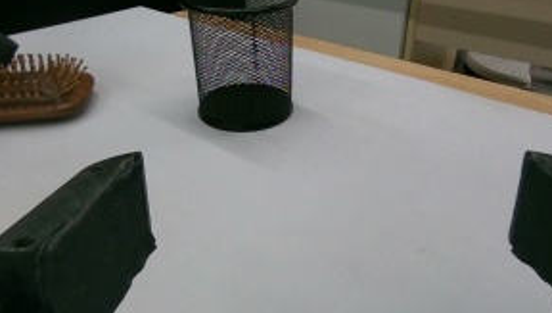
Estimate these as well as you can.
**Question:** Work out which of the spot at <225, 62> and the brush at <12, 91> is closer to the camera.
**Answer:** The spot at <225, 62>.

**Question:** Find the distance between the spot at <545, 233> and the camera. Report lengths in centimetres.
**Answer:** 8.8 cm.

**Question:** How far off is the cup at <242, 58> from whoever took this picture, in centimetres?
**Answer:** 30.3 cm.

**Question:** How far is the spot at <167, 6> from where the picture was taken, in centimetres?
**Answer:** 167.9 cm.

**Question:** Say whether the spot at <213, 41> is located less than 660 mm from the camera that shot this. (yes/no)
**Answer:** Yes.

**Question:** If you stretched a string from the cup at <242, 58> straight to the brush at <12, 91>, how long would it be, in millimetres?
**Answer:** 206 mm.

